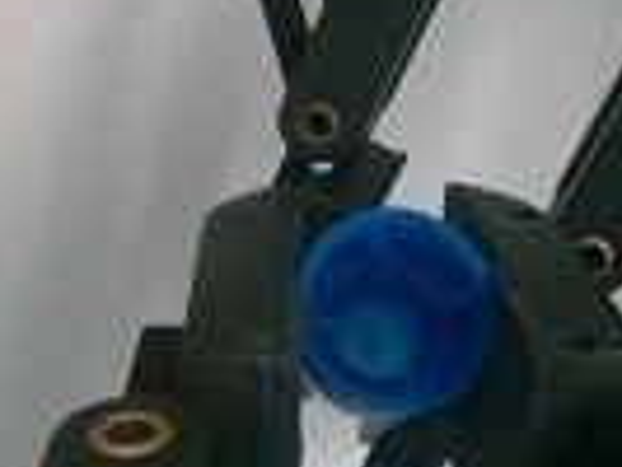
Given the spot at pixel (217, 347) and the spot at pixel (198, 212), the farther one from the lens is the spot at pixel (198, 212).
Of the blue ribbed cap near (395, 315) and the spot at pixel (81, 375), the camera is closer to the blue ribbed cap near (395, 315).
The front-to-back separation from the spot at pixel (11, 338) back to the spot at pixel (614, 44) is 4.7 centimeters.
